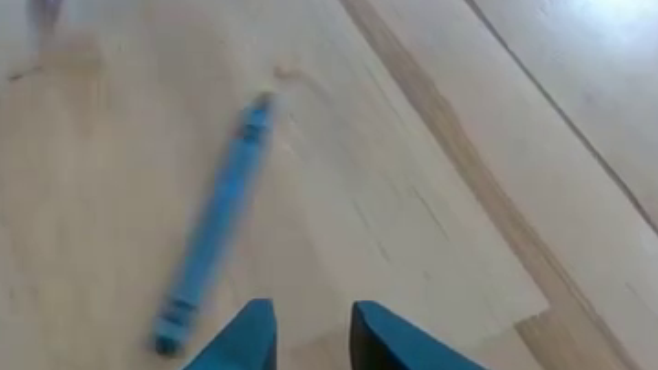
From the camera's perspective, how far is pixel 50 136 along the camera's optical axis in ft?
0.620

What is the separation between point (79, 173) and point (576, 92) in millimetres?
168

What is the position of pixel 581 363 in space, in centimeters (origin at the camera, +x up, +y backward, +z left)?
(-4.9, -16.7, -6.9)

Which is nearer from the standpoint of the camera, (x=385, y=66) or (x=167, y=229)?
(x=167, y=229)

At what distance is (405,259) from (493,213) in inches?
1.28

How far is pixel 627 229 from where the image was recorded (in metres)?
0.190

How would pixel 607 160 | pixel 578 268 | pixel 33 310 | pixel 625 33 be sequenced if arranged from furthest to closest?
pixel 625 33 > pixel 607 160 > pixel 578 268 > pixel 33 310

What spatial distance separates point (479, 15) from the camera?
23.3 cm

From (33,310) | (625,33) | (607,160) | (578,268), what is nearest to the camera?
(33,310)

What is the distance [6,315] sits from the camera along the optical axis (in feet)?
0.516

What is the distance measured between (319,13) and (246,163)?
7.0 centimetres

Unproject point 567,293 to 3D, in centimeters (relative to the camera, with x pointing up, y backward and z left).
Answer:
(-3.2, -17.7, -6.8)

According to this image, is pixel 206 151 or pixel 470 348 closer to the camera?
pixel 470 348

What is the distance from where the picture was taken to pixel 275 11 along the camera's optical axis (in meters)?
0.225

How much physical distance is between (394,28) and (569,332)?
12.0 cm

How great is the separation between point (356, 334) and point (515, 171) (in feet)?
0.372

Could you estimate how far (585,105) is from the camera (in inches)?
8.45

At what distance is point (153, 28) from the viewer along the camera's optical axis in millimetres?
217

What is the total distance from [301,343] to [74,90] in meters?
0.115

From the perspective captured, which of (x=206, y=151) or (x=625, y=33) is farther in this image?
(x=625, y=33)

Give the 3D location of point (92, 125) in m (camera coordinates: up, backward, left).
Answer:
(0.020, -0.193, 0.078)

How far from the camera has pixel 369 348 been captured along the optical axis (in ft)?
0.305

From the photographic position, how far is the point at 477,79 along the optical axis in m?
0.217
